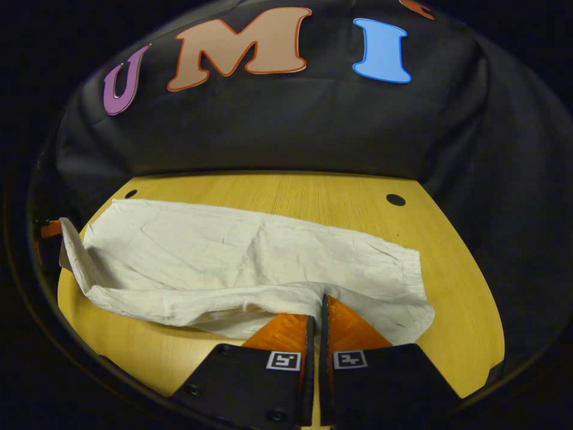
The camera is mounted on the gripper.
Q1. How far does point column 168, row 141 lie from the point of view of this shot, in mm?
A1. Point column 168, row 141 sits about 490 millimeters away.

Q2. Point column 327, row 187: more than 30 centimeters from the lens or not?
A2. Yes.

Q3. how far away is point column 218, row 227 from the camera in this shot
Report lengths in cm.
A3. The camera is 37.7 centimeters from point column 218, row 227.

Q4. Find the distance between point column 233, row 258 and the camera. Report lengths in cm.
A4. I'd say 30.9 centimeters.

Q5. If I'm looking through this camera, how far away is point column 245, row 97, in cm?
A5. About 40.4 centimeters from the camera.

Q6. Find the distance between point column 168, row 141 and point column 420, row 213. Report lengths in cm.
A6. About 78.9 centimeters apart.

